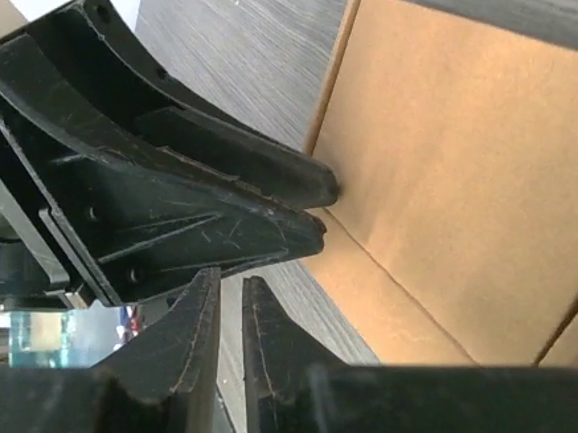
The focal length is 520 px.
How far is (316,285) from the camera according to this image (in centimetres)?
25.9

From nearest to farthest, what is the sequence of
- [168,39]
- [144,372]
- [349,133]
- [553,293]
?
1. [144,372]
2. [553,293]
3. [349,133]
4. [168,39]

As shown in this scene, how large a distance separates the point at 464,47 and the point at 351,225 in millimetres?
73

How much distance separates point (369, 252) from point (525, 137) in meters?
0.068

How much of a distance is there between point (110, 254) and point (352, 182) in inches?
3.65

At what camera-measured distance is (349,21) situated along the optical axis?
0.662 feet

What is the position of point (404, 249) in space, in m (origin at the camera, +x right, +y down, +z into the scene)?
(0.037, 0.011, 0.173)

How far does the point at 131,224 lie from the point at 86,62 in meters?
0.065

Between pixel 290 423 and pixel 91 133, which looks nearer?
pixel 290 423

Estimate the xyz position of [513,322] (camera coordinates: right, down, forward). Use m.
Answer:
(0.057, 0.027, 0.137)

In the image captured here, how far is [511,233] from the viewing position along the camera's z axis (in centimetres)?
13.9

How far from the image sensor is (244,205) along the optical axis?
17.4cm

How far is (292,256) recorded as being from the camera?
7.27 inches

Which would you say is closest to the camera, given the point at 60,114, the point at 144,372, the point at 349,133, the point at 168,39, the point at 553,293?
the point at 144,372

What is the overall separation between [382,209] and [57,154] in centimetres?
11.1

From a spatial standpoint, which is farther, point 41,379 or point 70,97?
point 70,97

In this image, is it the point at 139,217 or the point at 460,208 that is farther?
the point at 139,217

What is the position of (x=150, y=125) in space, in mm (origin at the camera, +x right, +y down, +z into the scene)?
(-54, -36, 198)

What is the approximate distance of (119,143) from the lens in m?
0.163

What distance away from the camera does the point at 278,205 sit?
178mm

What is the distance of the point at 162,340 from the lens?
90mm

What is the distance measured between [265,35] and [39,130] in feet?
0.623

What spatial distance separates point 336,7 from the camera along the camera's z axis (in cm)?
25.5
